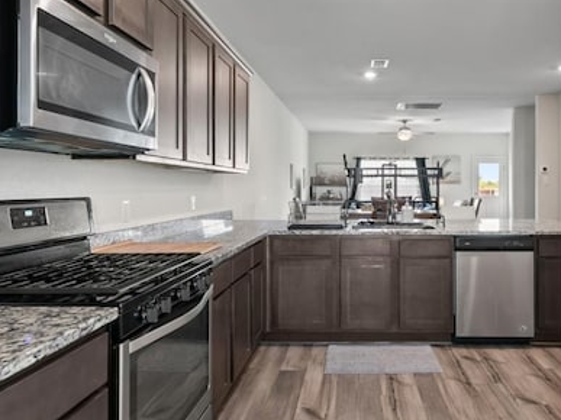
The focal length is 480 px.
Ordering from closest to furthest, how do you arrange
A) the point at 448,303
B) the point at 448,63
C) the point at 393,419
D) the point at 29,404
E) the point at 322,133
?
1. the point at 29,404
2. the point at 393,419
3. the point at 448,303
4. the point at 448,63
5. the point at 322,133

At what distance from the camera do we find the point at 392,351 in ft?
11.9

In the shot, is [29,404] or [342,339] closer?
[29,404]

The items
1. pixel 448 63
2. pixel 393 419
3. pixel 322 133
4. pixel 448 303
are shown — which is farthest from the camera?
pixel 322 133

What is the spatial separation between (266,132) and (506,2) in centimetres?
348

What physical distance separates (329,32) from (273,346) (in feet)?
8.42

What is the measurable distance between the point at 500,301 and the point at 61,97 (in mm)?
3294

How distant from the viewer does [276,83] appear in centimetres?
586

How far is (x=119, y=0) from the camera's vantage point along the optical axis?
6.43 feet

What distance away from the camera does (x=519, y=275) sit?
140 inches

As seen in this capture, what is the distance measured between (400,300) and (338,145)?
7966 millimetres

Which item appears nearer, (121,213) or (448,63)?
(121,213)

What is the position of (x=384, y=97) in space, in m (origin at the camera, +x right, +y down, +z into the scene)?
(1.48, -1.59, 6.58)

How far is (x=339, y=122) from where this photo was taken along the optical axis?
30.9 ft

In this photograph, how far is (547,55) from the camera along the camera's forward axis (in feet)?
13.9

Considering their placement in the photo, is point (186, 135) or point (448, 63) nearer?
point (186, 135)

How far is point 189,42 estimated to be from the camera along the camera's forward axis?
9.49ft

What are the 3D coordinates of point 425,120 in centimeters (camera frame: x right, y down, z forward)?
(275, -169, 874)

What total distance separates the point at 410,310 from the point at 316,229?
3.23 ft

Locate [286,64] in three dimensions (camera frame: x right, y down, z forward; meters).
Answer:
(0.07, -1.51, 4.94)

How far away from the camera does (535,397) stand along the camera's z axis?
107 inches

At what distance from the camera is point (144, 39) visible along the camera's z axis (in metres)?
2.16

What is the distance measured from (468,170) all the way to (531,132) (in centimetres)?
396
